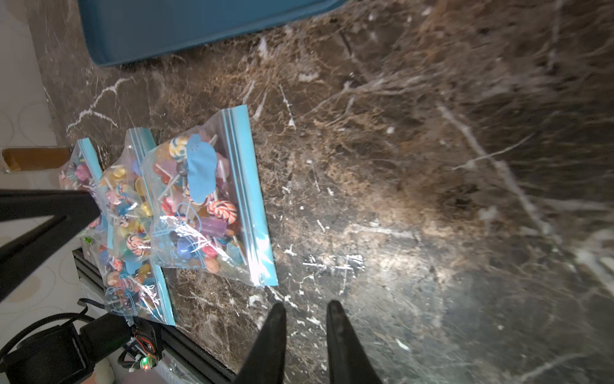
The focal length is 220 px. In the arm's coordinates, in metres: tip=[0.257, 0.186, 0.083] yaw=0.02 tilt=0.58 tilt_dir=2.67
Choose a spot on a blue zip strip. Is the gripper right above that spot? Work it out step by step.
Blue zip strip: at (237, 127)
Where the gripper would land: (357, 245)
Offset right in the image ≈ -0.107 m
Offset up in the image ≈ 0.081 m
Image right, in the arm's axes = (cos(yaw), sin(yaw)) = (cos(0.02), sin(0.02)) = (1.000, 0.020)
Image up, in the arm's axes = (-sin(yaw), cos(yaw)) = (-0.020, 1.000)
Move = offset right × image right + offset up × image up = -0.107 × (1.000, 0.020) + 0.081 × (-0.020, 1.000) = (-0.109, 0.079) m
New position = tip + move = (0.257, 0.186) + (-0.109, 0.079) = (0.148, 0.265) m
Distance to move = √((-0.109)² + 0.079²) = 0.135 m
Lined up (within 0.02 m)? 0.135 ≥ 0.02, so no
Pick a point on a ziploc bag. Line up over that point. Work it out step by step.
Ziploc bag: at (209, 231)
Where the gripper would land: (357, 245)
Offset right in the image ≈ -0.141 m
Offset up in the image ≈ -0.010 m (measured parallel to the ground, though from here the point appears above the landing spot)
Image right, in the arm's axes = (cos(yaw), sin(yaw)) = (cos(0.02), sin(0.02)) = (1.000, 0.020)
Image up, in the arm's axes = (-sin(yaw), cos(yaw)) = (-0.020, 1.000)
Move = offset right × image right + offset up × image up = -0.141 × (1.000, 0.020) + (-0.010) × (-0.020, 1.000) = (-0.141, -0.013) m
New position = tip + move = (0.257, 0.186) + (-0.141, -0.013) = (0.116, 0.173) m
Distance to move = √((-0.141)² + (-0.013)²) = 0.142 m
Lined up to begin with (within 0.02 m)? 0.142 ≥ 0.02, so no
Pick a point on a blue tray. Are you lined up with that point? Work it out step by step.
Blue tray: at (131, 29)
Where the gripper would land: (357, 245)
Offset right in the image ≈ -0.270 m
Offset up in the image ≈ 0.186 m
Image right, in the arm's axes = (cos(yaw), sin(yaw)) = (cos(0.02), sin(0.02)) = (1.000, 0.020)
Image up, in the arm's axes = (-sin(yaw), cos(yaw)) = (-0.020, 1.000)
Move = offset right × image right + offset up × image up = -0.270 × (1.000, 0.020) + 0.186 × (-0.020, 1.000) = (-0.274, 0.181) m
New position = tip + move = (0.257, 0.186) + (-0.274, 0.181) = (-0.017, 0.367) m
Distance to move = √((-0.274)² + 0.181²) = 0.328 m
Lined up (within 0.02 m)? 0.328 ≥ 0.02, so no
